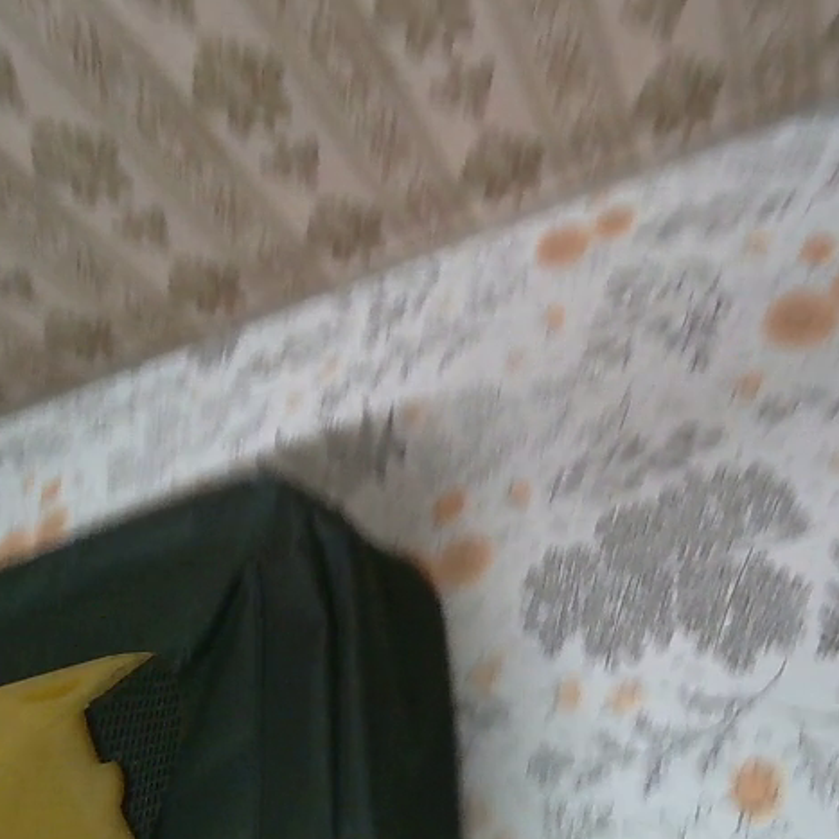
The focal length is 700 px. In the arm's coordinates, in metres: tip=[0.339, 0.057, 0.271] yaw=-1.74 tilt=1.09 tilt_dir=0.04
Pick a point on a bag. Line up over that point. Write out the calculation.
Bag: pixel (275, 705)
Where the gripper would land: (744, 830)
Gap right in the picture ≈ -0.171 m
Gap up in the picture ≈ 0.046 m
Picture right, in the arm's axes = (cos(yaw), sin(yaw)) = (cos(-1.74), sin(-1.74)) = (-0.168, -0.986)
Picture up, in the arm's axes = (-sin(yaw), cos(yaw)) = (0.986, -0.168)
Move = gap right * picture right + gap up * picture up = -0.171 * (-0.168, -0.986) + 0.046 * (0.986, -0.168) = (0.074, 0.161) m
Goal = tip + move = (0.339, 0.057) + (0.074, 0.161) = (0.413, 0.218) m
Length of the move = sqrt(0.074^2 + 0.161^2) = 0.177 m
Already lined up (within 0.02 m)? 0.177 >= 0.02, so no
